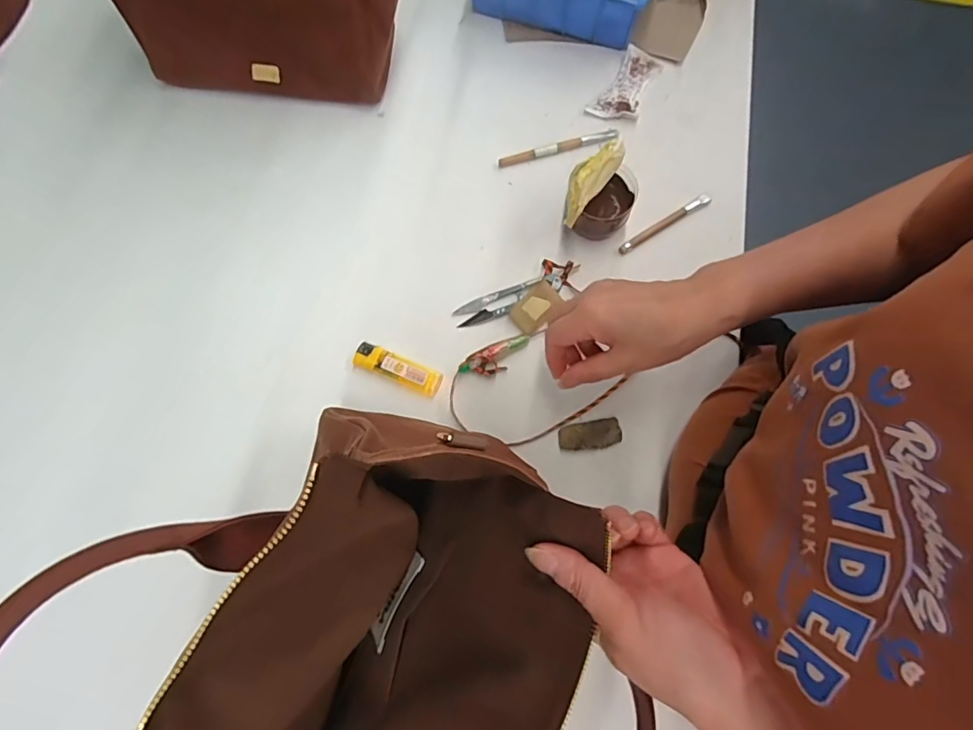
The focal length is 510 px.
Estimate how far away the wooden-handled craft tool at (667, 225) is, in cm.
50.0
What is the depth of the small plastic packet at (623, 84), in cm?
54.8
